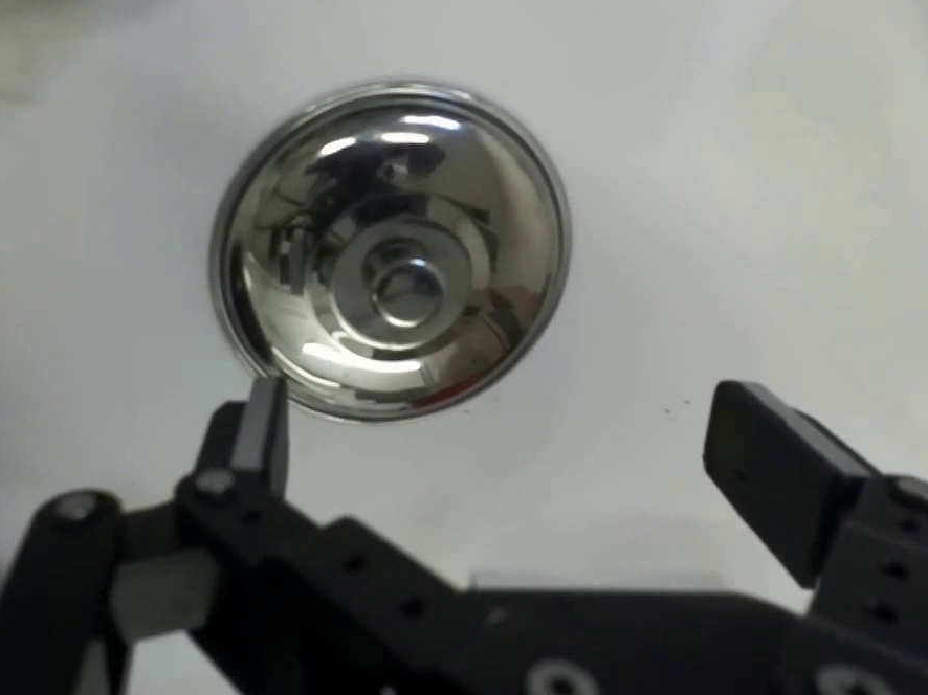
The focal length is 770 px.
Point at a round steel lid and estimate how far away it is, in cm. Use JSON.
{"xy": [389, 248], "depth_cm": 20.0}
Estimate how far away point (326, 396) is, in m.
0.218
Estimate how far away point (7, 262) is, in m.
0.192
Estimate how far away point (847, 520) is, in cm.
10.2
